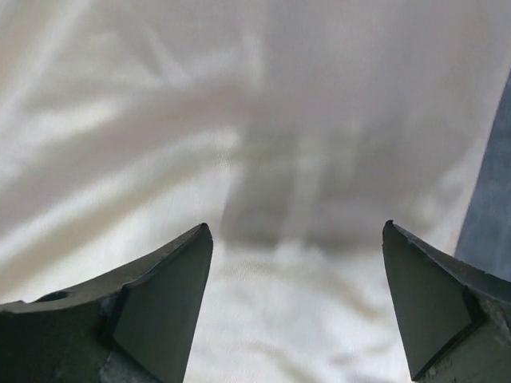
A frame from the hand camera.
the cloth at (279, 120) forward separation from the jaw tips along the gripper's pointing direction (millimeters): 46
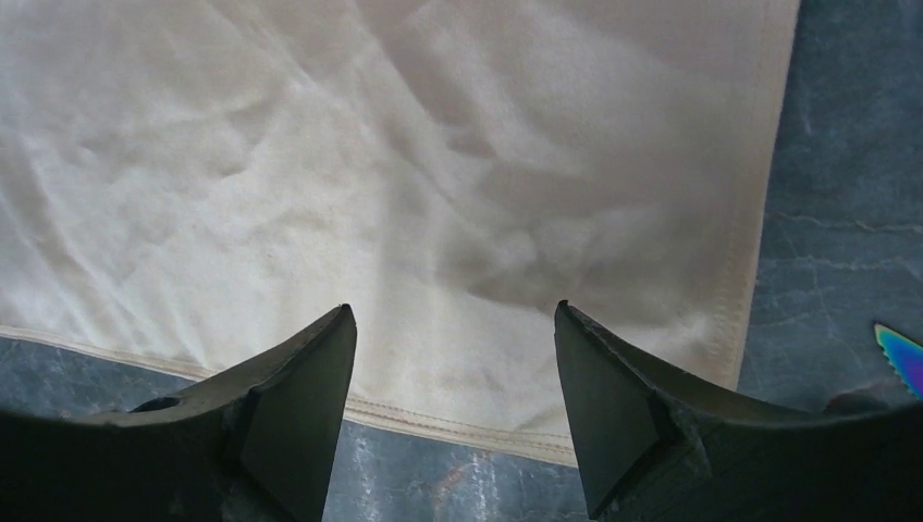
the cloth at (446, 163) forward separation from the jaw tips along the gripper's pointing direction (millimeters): 49
